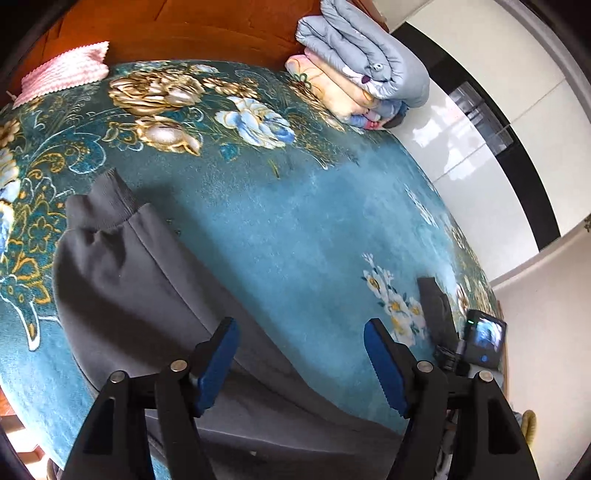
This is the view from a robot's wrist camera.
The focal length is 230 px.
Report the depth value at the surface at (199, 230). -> The z-distance from the camera to the surface at (199, 230) is 22.8 cm.
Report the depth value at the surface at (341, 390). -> The z-distance from the camera to the surface at (341, 390) is 23.4 cm.
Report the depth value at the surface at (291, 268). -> The z-distance from the camera to the surface at (291, 268) is 27.9 cm.
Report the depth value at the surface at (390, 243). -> The z-distance from the camera to the surface at (390, 243) is 46.7 cm.
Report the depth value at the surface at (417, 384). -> The z-distance from the camera to the surface at (417, 384) is 6.6 cm.
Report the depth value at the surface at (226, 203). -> The z-distance from the camera to the surface at (226, 203) is 26.7 cm.
